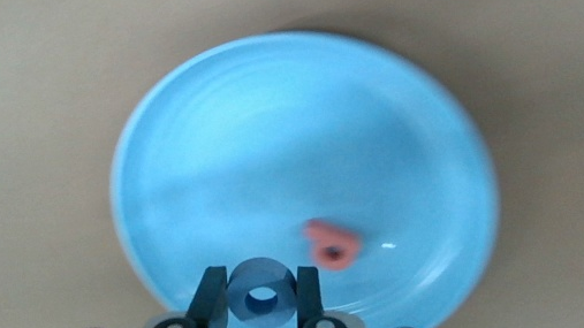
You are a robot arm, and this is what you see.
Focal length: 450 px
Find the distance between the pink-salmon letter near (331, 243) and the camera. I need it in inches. Roughly 9.8 in.
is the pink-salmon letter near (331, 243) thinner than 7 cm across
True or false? True.
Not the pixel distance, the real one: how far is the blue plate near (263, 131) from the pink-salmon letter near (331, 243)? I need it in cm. The distance is about 7.4 cm.
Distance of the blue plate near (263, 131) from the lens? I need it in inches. Maybe 9.2 in.
